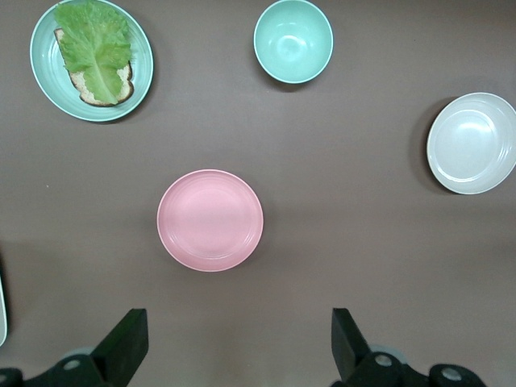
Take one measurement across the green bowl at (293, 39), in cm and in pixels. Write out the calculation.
Actual span ≈ 13.5 cm
Edges: (253, 42), (333, 42)
Span in pixels = 333 − 253 = 80 px
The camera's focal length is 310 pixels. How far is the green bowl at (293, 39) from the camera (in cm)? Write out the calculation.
Depth = focal length × actual span ÷ span in pixels = 310 × 13.5 ÷ 80 = 52.3 cm
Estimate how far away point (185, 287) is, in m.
0.628
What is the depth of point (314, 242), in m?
0.633
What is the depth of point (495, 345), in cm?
70.7
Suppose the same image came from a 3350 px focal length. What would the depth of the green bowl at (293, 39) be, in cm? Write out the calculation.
Depth = focal length × actual span ÷ span in pixels = 3350 × 13.5 ÷ 80 = 565.3 cm
